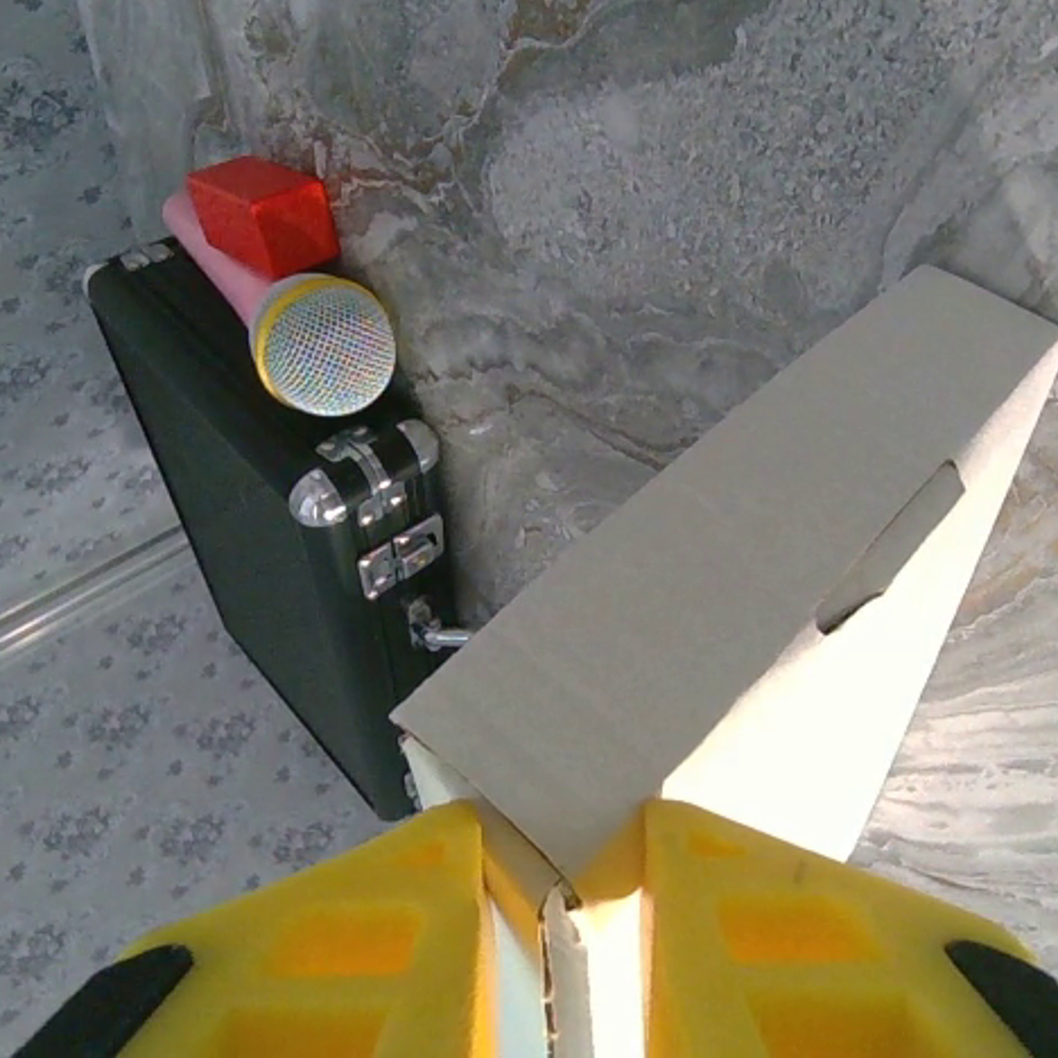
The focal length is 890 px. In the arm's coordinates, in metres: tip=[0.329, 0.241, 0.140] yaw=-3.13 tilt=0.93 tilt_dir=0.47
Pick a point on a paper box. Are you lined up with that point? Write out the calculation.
Paper box: at (726, 652)
Spot straight below the gripper: (774, 678)
Offset right in the picture ≈ -0.004 m
Offset up in the picture ≈ 0.007 m
Picture right, in the arm's axes = (cos(yaw), sin(yaw)) = (cos(-3.13), sin(-3.13)) = (-1.000, -0.012)
Picture up, in the arm's axes = (-sin(yaw), cos(yaw)) = (0.012, -1.000)
Move = offset right × picture right + offset up × picture up = -0.004 × (-1.000, -0.012) + 0.007 × (0.012, -1.000) = (0.004, -0.007) m
Target = tip + move = (0.329, 0.241) + (0.004, -0.007) = (0.333, 0.234) m
Length of the move = √(0.004² + (-0.007)²) = 0.008 m
Lined up (within 0.02 m)? 0.008 < 0.02, so yes
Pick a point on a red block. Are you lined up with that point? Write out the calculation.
Red block: at (265, 211)
Spot straight below the gripper: (774, 678)
Offset right in the picture ≈ -0.268 m
Offset up in the picture ≈ -0.058 m (measured in the arm's xy plane; from this camera angle, the point appears above the landing spot)
Picture right, in the arm's axes = (cos(yaw), sin(yaw)) = (cos(-3.13), sin(-3.13)) = (-1.000, -0.012)
Picture up, in the arm's axes = (-sin(yaw), cos(yaw)) = (0.012, -1.000)
Move = offset right × picture right + offset up × picture up = -0.268 × (-1.000, -0.012) + (-0.058) × (0.012, -1.000) = (0.267, 0.061) m
Target = tip + move = (0.329, 0.241) + (0.267, 0.061) = (0.596, 0.302) m
Length of the move = √(0.267² + 0.061²) = 0.274 m
Lined up (within 0.02 m)? 0.274 ≥ 0.02, so no
